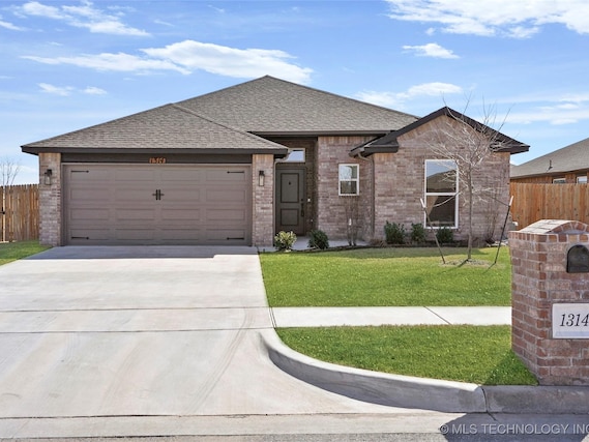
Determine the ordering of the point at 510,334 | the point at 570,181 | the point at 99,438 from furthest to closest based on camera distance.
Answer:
the point at 570,181 → the point at 510,334 → the point at 99,438

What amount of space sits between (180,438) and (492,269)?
852 cm

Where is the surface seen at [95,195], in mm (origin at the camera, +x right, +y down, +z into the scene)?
(-5580, -728, 16634)

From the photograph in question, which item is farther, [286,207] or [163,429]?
[286,207]

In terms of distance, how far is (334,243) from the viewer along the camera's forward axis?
1778cm

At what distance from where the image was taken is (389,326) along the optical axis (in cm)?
702

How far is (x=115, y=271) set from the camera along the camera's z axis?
11875mm

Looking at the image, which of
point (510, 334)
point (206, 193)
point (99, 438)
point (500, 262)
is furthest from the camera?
point (206, 193)

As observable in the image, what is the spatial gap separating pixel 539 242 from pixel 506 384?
1269mm

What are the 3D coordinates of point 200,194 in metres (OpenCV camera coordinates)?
(-2.66, -0.76, 16.71)

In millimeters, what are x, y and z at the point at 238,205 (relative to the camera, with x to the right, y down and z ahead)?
(-1580, -440, 16726)

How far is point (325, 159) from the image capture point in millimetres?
18964

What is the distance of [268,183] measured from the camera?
53.8 feet

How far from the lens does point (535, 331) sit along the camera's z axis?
5272mm

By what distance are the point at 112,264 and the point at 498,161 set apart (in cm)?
1097

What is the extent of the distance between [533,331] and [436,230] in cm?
1180

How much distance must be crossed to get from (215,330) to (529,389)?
3602 millimetres

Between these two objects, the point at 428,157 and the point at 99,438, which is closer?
the point at 99,438

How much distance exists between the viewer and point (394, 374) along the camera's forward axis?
5328mm

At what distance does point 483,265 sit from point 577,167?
15216 millimetres

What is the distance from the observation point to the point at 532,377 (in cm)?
525

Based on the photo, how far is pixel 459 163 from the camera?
15606 millimetres
